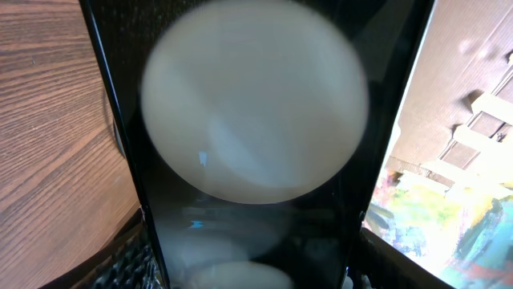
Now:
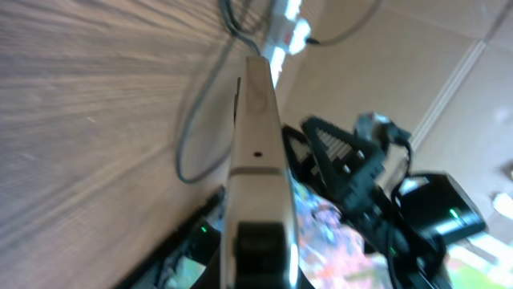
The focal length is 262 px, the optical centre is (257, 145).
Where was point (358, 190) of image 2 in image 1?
hidden
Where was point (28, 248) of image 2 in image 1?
out of view
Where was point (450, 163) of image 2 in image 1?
[416, 99]
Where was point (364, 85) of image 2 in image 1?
hidden
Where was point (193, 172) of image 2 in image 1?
hidden
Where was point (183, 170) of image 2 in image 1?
hidden
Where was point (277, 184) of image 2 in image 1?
moved
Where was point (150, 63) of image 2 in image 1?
[33, 49]
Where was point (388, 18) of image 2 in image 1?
out of view
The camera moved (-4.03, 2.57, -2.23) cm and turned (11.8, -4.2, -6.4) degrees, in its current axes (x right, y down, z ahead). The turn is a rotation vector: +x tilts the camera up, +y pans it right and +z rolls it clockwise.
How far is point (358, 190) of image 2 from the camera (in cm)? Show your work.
Match in image 1: hidden, so can't triangulate
Estimated depth ≈ 26.8 cm
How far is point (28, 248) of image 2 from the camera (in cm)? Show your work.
Match in image 1: out of view, so can't triangulate
Estimated depth ≈ 18.4 cm
